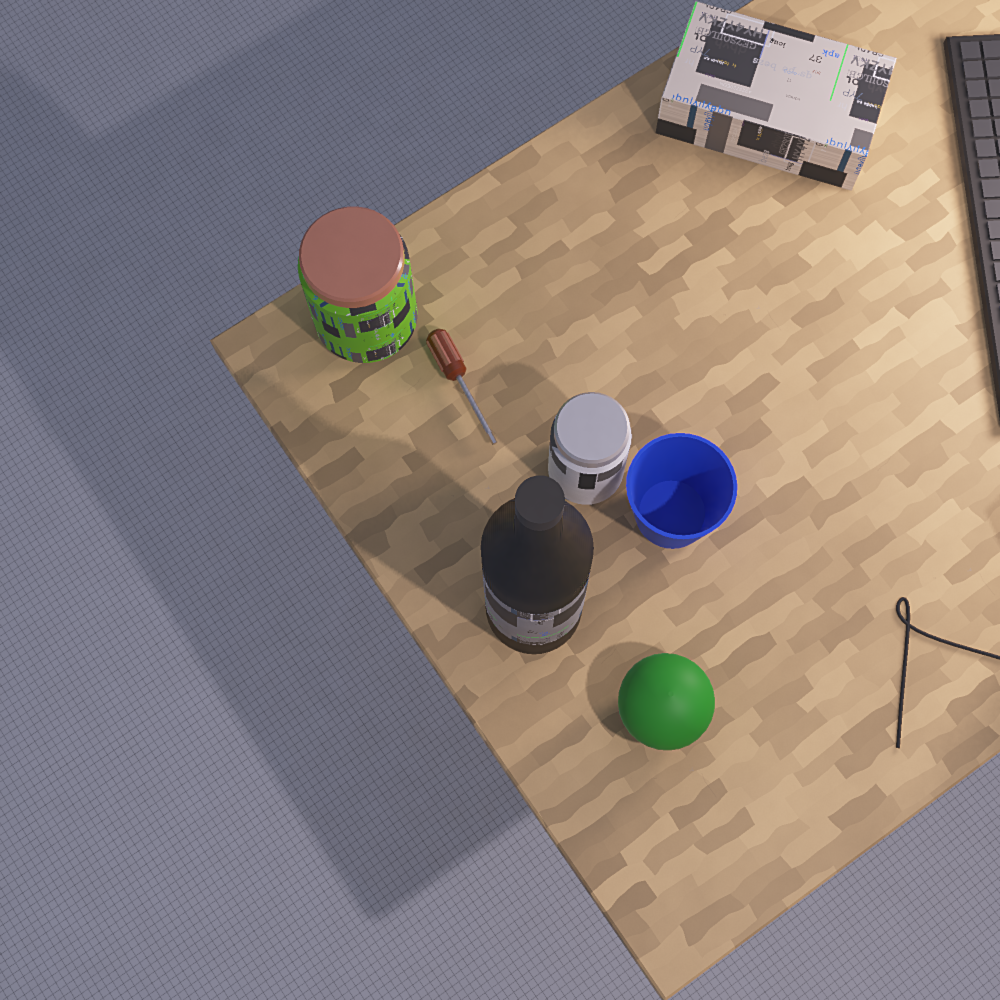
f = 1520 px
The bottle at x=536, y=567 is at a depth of 0.98m.
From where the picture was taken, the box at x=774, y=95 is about 1.25m away.
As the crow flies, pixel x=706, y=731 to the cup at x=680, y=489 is 0.19m.
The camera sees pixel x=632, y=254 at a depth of 1.28m.
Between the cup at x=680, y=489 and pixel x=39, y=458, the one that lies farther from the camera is pixel x=39, y=458.
